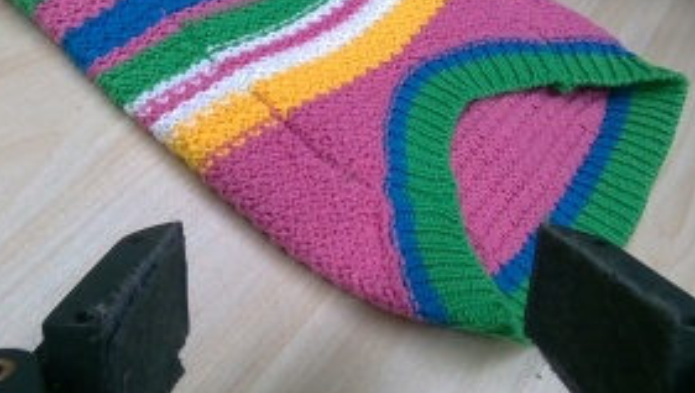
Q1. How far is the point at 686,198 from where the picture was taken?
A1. approx. 7.9 in

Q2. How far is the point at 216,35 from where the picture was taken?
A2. approx. 6.9 in

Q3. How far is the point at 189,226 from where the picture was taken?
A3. approx. 5.7 in

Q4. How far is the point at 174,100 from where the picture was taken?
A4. approx. 6.2 in

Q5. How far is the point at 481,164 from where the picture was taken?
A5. approx. 7.1 in

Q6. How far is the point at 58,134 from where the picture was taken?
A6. approx. 5.9 in

